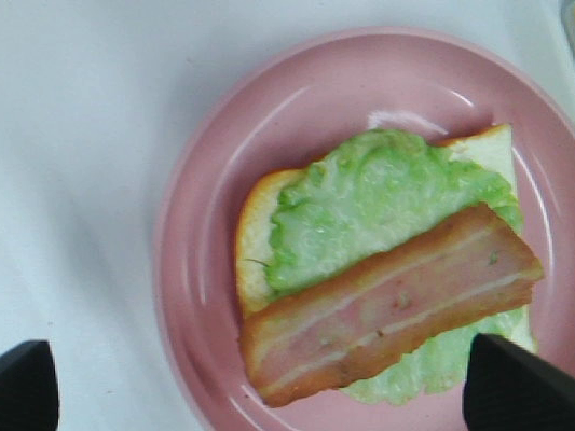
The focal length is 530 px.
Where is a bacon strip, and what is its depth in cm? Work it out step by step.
Location: (331, 334)
Endpoints: (247, 373), (523, 242)
Span in the image = sqrt((523 - 247)**2 + (373 - 242)**2) = 306 px
Actual span ~ 12.6 cm
Distance from the camera = focal length * actual span / span in the image = 530 * 12.6 / 306 = 21.8 cm
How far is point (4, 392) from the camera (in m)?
0.10
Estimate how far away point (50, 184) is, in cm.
23.2
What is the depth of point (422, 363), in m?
0.23
